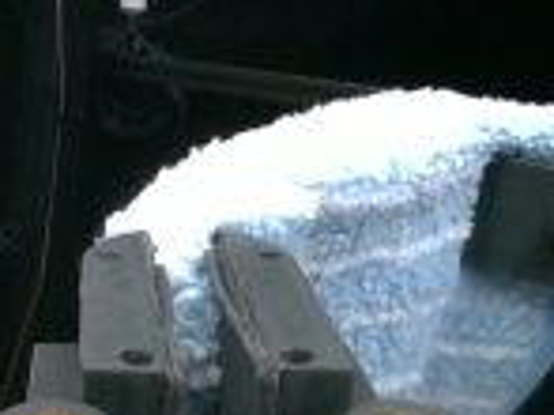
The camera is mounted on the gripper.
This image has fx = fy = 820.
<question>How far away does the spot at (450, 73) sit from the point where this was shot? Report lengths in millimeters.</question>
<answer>About 1119 mm.</answer>
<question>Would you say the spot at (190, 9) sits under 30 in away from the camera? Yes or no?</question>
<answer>No.</answer>
